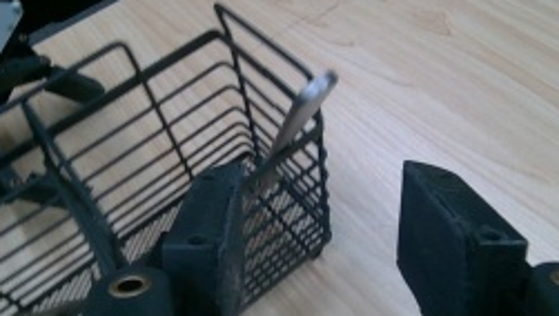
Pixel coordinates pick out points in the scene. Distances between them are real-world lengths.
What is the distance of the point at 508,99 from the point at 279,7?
205mm

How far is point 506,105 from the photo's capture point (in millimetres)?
334

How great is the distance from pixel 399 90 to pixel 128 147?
0.20 metres

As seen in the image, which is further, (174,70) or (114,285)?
(174,70)

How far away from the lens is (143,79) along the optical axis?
21.2 centimetres

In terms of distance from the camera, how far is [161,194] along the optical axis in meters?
0.33

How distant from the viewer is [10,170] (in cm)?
30.2

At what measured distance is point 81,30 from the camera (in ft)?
1.46

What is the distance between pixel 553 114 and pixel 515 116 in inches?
0.97

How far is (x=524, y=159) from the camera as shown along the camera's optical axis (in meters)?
0.31

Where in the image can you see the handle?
(303, 112)

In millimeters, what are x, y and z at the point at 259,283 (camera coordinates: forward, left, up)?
(275, 11, -72)

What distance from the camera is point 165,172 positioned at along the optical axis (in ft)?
1.08

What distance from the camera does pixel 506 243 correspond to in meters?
0.07

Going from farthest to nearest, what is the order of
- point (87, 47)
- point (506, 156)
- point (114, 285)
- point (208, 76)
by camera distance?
point (87, 47)
point (208, 76)
point (506, 156)
point (114, 285)

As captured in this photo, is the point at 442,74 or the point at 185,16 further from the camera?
the point at 185,16

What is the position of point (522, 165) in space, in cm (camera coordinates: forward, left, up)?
(30.5, -15.4, -0.5)

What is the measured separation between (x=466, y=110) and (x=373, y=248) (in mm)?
125
